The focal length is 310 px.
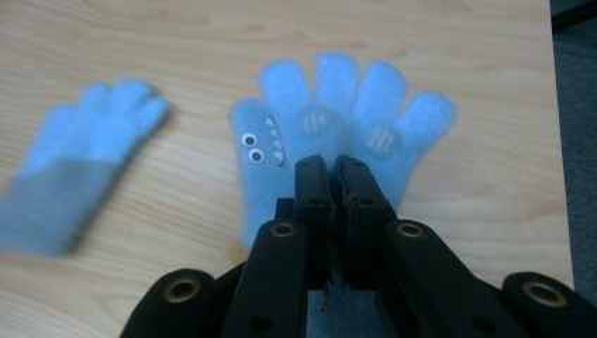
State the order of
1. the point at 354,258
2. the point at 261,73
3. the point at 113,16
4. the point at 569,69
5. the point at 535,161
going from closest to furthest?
1. the point at 354,258
2. the point at 535,161
3. the point at 261,73
4. the point at 113,16
5. the point at 569,69

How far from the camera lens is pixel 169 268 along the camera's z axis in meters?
0.175

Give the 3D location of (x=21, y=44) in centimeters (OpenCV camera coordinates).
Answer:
(-23.6, -10.6, 26.1)

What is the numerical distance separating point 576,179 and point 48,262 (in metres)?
1.183

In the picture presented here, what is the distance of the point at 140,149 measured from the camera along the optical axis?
0.210 m

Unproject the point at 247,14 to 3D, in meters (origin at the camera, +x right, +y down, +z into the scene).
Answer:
(-0.044, -0.134, 0.265)

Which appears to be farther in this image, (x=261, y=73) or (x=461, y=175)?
(x=261, y=73)

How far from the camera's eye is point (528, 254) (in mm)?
169

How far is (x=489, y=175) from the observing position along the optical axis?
7.47 inches

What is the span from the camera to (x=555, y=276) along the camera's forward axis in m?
0.163

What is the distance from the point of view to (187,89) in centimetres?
23.1

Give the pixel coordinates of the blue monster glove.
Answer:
(338,127)

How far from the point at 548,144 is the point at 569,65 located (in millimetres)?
1207

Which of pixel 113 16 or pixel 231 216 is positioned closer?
pixel 231 216

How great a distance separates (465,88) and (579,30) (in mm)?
1362

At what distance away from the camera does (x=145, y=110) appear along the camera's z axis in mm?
210

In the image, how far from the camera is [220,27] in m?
0.259

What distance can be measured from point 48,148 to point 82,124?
0.083ft
